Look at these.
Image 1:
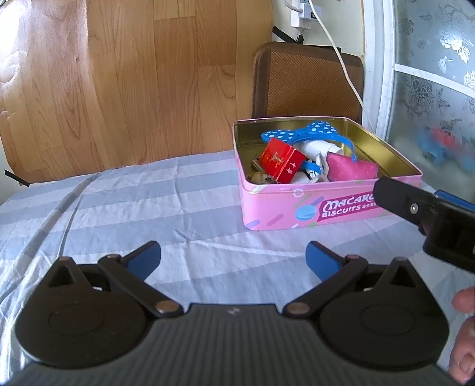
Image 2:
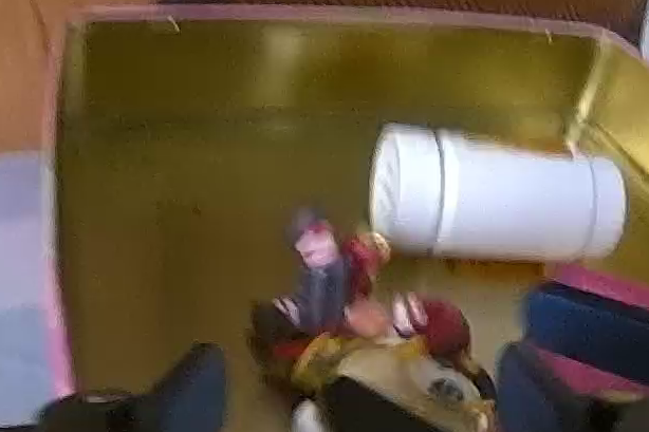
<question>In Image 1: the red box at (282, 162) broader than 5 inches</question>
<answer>no</answer>
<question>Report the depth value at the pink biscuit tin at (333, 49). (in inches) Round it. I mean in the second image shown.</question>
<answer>Around 15 inches.</answer>
